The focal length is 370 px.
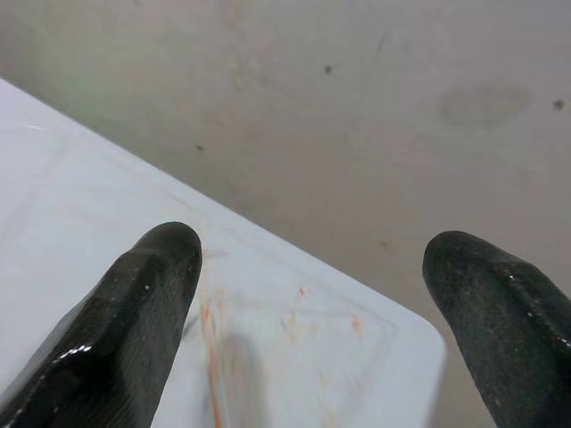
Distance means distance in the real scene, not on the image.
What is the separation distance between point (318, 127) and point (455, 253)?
381mm

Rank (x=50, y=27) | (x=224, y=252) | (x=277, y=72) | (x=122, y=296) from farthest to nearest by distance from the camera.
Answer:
(x=50, y=27)
(x=277, y=72)
(x=224, y=252)
(x=122, y=296)

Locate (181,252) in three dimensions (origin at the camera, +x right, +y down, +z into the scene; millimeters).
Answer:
(-25, 9, 86)

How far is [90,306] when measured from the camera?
62 mm

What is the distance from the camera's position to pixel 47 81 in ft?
3.017

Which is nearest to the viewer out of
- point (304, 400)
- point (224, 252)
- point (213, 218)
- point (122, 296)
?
point (122, 296)

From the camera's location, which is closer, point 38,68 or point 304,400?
point 304,400

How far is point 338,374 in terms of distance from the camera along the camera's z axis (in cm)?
16.0

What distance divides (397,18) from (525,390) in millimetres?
393

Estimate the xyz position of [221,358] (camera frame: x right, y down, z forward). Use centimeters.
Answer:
(-2.7, 5.9, 14.9)

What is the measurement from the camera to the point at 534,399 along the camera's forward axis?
6.3cm

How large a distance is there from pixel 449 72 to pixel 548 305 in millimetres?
358

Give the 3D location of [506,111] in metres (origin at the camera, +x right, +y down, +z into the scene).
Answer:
(0.212, -0.099, 0.351)

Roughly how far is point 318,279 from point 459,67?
277 mm

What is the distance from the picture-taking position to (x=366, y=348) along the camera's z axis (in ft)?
0.596

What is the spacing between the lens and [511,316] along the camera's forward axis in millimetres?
68

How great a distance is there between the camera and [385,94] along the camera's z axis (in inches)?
15.80

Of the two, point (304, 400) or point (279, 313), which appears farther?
point (279, 313)

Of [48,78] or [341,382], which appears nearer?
[341,382]

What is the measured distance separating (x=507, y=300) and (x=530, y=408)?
19mm

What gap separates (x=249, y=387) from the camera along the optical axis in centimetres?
14.2

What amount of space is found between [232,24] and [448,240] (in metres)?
0.467

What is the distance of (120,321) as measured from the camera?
60 millimetres
